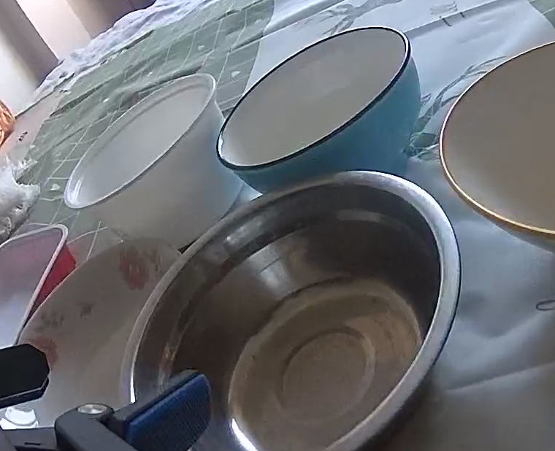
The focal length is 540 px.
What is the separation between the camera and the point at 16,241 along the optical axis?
1.726 feet

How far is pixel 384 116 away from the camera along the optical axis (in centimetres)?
30.1

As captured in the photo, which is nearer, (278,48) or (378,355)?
(378,355)

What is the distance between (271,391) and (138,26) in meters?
1.28

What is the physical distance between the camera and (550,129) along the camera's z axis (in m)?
0.25

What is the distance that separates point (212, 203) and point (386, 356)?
0.20 m

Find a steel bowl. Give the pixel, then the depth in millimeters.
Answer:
(300, 330), 290 millimeters

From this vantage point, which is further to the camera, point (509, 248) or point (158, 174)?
point (158, 174)

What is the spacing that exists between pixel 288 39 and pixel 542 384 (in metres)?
0.54

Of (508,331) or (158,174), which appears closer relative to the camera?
(508,331)

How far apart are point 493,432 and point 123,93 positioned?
794 mm

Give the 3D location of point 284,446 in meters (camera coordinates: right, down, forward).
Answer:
(0.000, 0.104, 0.244)

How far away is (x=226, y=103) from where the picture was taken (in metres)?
0.58

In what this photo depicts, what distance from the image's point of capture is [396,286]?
26.7cm

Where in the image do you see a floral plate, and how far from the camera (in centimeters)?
[101, 315], 40.4 centimeters

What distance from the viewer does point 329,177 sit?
0.29m

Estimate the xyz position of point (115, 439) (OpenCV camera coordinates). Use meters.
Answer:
(-0.027, 0.033, 0.080)

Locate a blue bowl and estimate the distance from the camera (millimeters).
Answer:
(320, 111), 384 millimeters

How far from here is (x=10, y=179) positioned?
717mm

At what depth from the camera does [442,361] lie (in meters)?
0.23

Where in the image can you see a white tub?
(144, 163)
